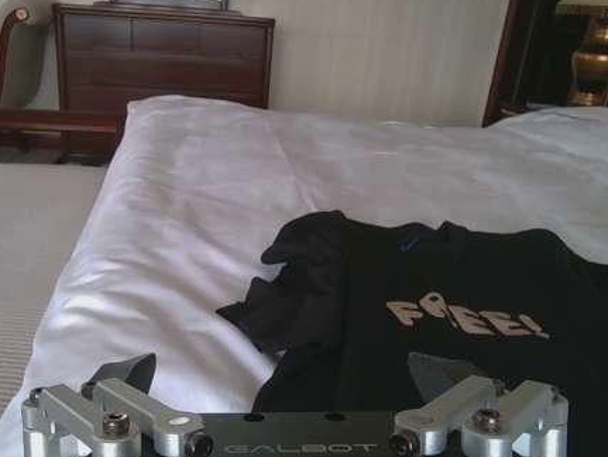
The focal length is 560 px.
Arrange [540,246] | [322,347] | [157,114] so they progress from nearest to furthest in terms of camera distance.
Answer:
[322,347] → [540,246] → [157,114]

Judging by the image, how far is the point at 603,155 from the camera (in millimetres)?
1450

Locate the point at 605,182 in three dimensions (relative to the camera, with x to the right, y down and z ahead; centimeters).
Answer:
(62.7, -9.5, 121.6)

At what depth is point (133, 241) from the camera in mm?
665

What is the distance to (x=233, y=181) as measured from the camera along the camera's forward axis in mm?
947

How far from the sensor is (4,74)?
2615 mm

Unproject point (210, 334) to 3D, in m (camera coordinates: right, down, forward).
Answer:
(-0.083, 0.095, 0.489)

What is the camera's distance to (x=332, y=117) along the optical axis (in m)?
1.598

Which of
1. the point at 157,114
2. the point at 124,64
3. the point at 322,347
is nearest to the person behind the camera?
the point at 322,347

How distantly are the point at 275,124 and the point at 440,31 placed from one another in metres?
2.680

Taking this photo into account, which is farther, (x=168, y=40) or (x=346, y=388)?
(x=168, y=40)

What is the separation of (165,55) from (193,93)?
0.252m

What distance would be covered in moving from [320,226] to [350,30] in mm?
3177

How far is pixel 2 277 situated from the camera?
895 millimetres

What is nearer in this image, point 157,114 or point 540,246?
point 540,246

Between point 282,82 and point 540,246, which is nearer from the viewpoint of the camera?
point 540,246

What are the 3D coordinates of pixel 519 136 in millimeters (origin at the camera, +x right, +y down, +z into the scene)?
(649, -279, 1745)

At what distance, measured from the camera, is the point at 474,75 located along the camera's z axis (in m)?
3.866

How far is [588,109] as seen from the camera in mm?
1924

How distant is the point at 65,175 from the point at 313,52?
2467mm

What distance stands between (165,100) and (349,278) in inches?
46.38

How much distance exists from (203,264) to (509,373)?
0.331m

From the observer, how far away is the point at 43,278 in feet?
2.979
